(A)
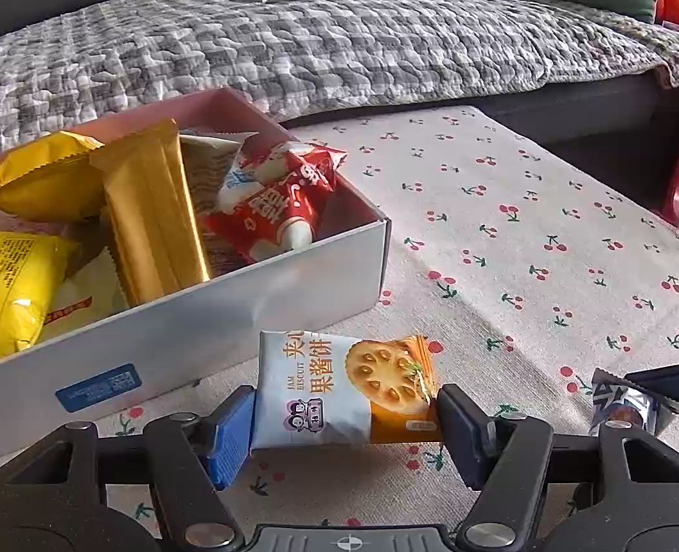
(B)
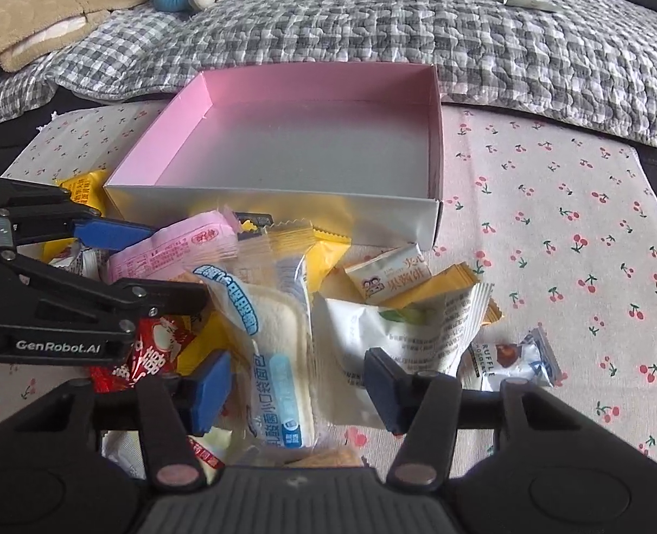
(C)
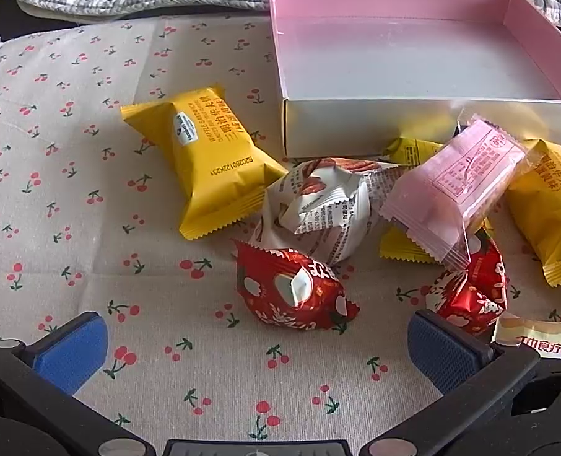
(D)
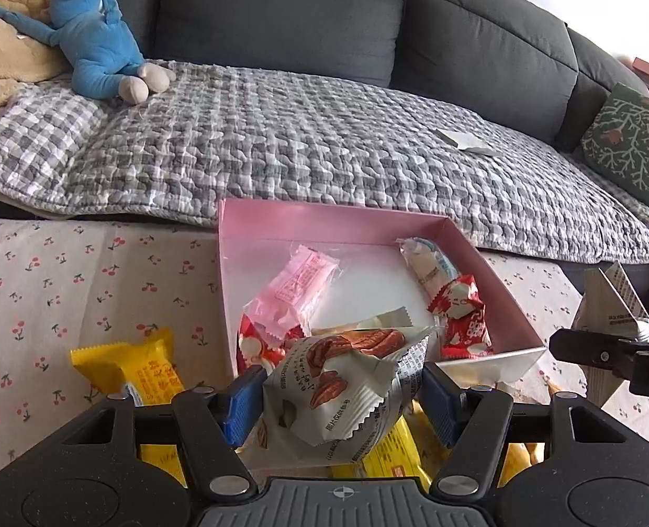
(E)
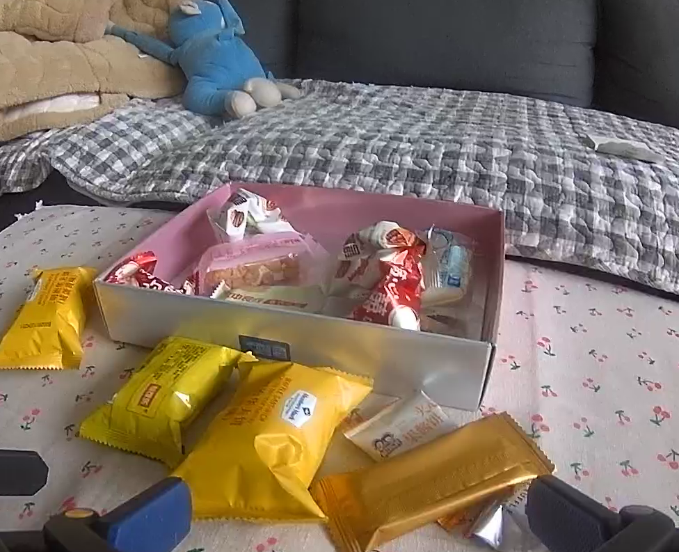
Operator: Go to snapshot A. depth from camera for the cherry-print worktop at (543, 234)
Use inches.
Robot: 10.5 in
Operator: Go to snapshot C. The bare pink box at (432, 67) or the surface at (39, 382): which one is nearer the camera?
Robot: The surface at (39, 382)
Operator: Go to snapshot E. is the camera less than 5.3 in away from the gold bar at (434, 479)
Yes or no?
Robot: No
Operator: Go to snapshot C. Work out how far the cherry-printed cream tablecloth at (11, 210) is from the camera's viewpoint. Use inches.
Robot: 10.9 in
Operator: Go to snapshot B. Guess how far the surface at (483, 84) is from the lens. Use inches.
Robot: 14.0 in
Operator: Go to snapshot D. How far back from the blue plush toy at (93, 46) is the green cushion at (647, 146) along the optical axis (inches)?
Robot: 12.7 in
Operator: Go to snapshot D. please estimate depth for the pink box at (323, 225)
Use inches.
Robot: 15.6 in
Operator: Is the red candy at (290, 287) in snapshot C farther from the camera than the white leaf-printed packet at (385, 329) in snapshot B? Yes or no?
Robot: Yes
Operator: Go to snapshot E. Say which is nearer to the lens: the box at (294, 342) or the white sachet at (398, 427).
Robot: The white sachet
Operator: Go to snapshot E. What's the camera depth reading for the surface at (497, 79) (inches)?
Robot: 33.4 in
